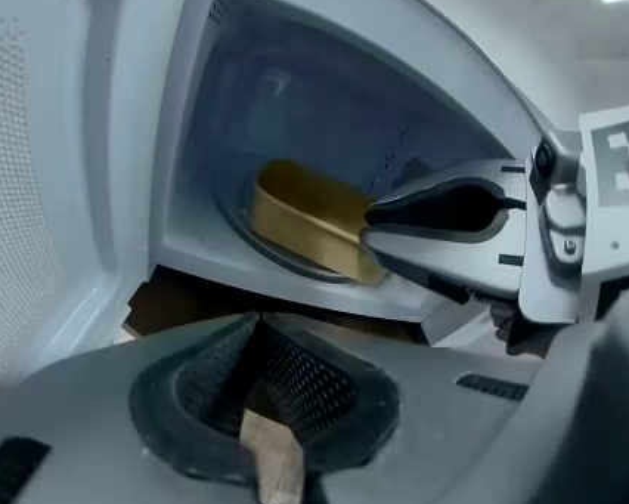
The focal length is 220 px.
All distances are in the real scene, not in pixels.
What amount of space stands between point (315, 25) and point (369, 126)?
0.29 metres

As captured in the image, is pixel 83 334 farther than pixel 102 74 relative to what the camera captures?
Yes

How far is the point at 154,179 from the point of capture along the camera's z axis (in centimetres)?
10.7

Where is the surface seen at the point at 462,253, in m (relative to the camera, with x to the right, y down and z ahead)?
(0.077, 0.003, 0.112)

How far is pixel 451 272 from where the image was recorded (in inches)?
4.40

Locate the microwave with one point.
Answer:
(298, 107)

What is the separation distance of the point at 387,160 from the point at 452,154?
0.419 feet

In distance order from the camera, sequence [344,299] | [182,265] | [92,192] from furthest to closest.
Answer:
1. [344,299]
2. [182,265]
3. [92,192]

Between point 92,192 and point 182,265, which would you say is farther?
point 182,265

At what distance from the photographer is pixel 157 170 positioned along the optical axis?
0.340 feet

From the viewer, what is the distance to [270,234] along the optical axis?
0.19m

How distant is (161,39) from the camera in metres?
0.05

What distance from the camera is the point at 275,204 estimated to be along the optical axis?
17.4cm

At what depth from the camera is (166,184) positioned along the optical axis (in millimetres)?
115

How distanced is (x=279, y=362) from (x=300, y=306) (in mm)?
136

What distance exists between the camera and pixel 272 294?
0.669 feet

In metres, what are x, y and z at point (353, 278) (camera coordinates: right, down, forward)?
(0.036, 0.025, 0.214)

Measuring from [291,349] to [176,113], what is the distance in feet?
0.42
